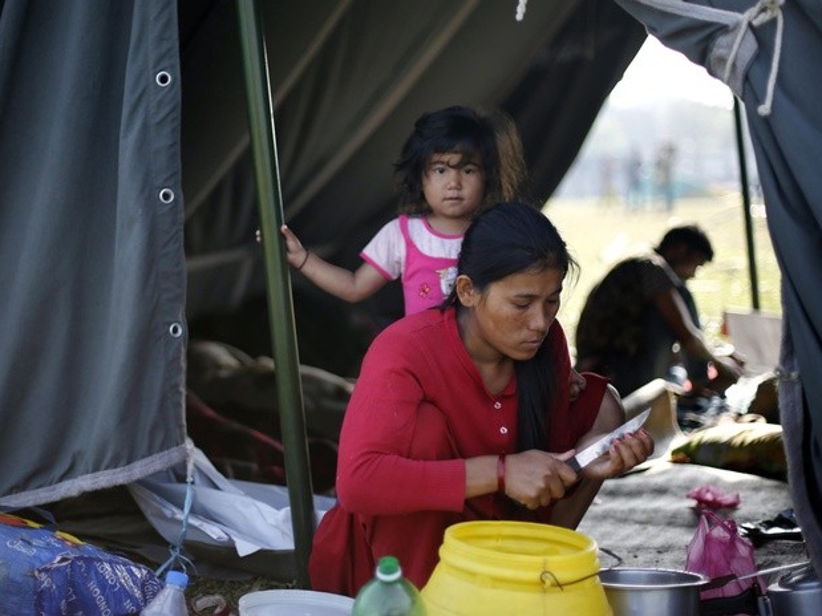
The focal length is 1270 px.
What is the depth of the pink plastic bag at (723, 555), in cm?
324.4
